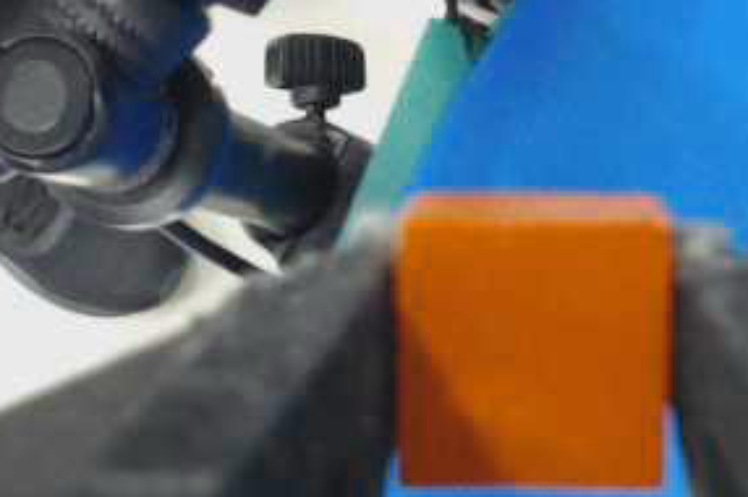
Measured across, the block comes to 0.9 in.
